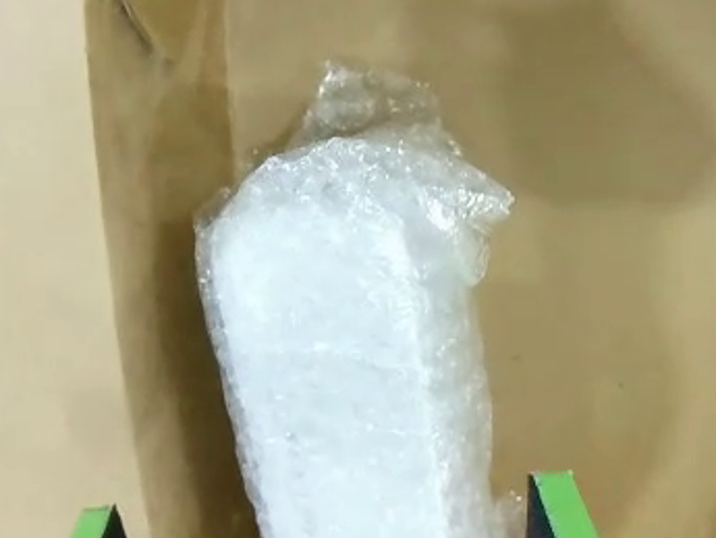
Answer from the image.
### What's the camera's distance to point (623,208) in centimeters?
22.6

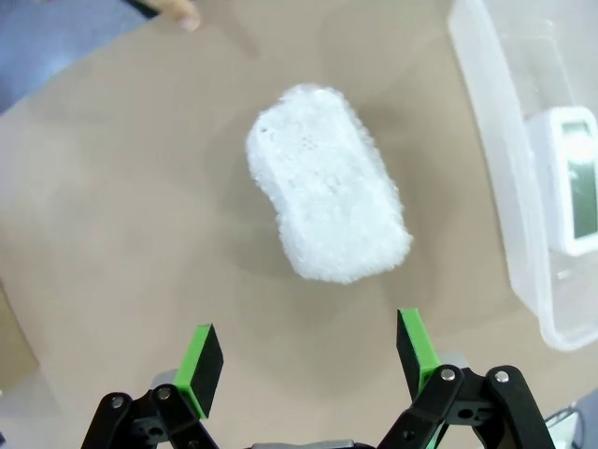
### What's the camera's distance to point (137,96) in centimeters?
29.5

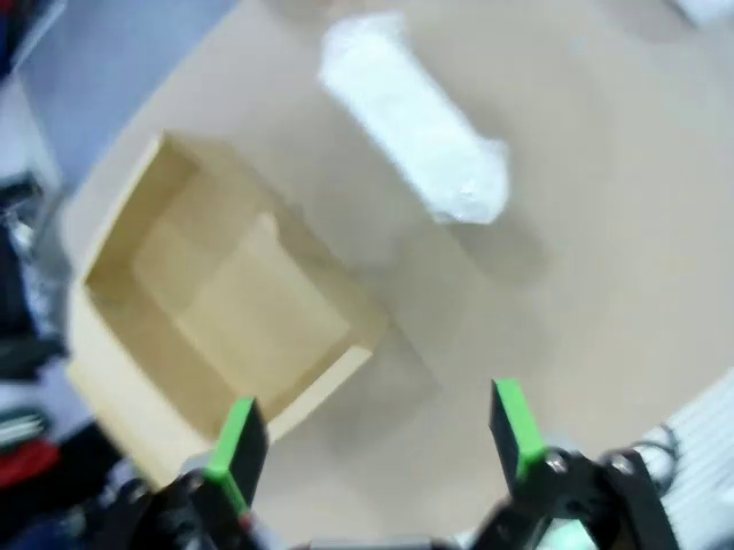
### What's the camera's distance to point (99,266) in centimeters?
34.1

